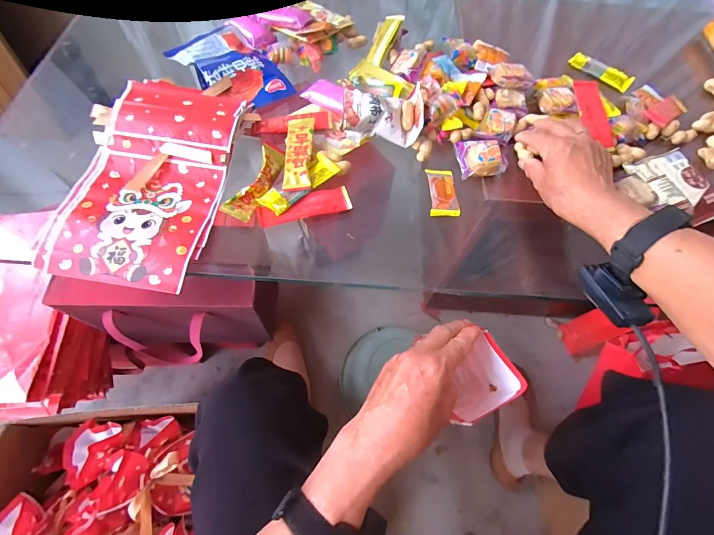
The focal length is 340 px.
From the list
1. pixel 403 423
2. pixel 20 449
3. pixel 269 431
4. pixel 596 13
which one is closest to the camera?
pixel 403 423

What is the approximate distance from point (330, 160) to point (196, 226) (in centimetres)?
17.2

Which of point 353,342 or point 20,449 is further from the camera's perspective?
point 353,342

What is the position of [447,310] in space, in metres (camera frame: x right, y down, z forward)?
(0.228, 0.110, 0.867)

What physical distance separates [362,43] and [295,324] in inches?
23.17

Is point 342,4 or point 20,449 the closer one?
point 20,449

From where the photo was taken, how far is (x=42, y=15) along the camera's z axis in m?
0.907

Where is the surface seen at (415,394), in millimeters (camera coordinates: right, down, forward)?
(49, 106, 285)

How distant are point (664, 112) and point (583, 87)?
120 millimetres

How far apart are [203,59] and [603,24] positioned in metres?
0.894

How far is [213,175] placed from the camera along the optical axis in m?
0.411

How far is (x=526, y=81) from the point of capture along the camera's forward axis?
0.475m

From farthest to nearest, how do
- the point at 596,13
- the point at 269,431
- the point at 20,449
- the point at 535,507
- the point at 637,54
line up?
the point at 637,54, the point at 596,13, the point at 535,507, the point at 20,449, the point at 269,431

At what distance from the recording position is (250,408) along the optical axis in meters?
0.313

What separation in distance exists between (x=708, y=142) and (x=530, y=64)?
54.9 cm

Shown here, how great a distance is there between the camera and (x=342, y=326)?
84.3 centimetres

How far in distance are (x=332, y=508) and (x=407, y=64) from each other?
0.522 metres

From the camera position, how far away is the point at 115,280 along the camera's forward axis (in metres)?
0.356

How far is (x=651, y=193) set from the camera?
0.413 m

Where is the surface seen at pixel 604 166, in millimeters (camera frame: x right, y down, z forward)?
(267, -109, 368)

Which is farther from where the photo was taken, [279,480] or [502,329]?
[502,329]

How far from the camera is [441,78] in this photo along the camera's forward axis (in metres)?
0.475

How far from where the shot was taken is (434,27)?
85.7 cm
